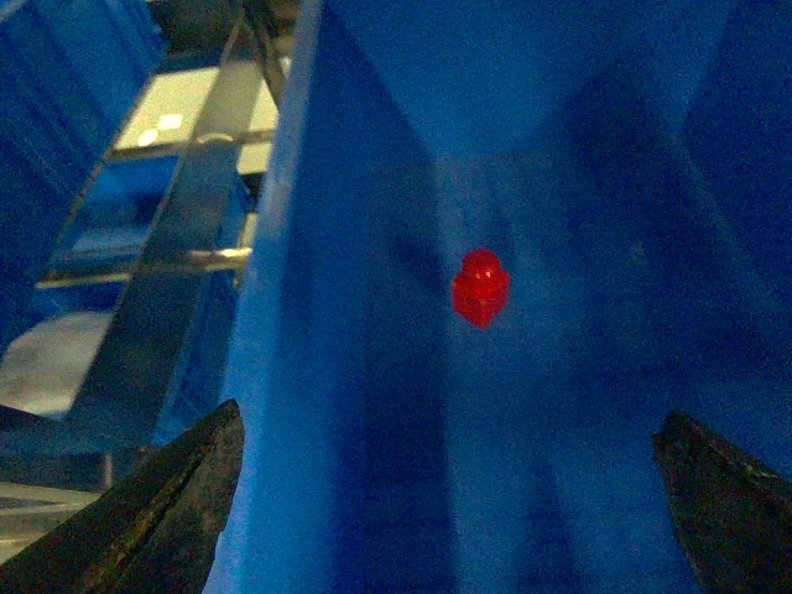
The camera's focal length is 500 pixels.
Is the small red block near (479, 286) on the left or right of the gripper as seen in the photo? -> right
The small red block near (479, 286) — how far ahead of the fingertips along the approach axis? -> 23.7 cm
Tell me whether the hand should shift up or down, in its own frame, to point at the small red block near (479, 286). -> down
